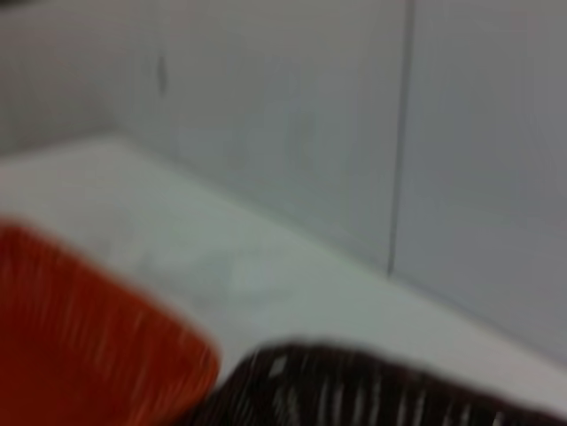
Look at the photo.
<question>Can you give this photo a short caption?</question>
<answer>Blurry view of an orange basket and a dark ribbed object</answer>
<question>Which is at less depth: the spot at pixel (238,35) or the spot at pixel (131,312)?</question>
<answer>the spot at pixel (131,312)</answer>
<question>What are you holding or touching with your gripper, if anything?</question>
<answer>No gripper fingers can be made out in this view, so it isn't possible to tell whether anything is held.</answer>
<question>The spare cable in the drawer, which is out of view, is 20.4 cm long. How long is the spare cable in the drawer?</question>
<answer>20.4 cm</answer>
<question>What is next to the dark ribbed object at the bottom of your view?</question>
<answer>an orange basket</answer>
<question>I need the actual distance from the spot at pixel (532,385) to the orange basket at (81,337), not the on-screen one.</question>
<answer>~35.5 centimeters</answer>
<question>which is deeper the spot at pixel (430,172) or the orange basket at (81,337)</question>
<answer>the spot at pixel (430,172)</answer>
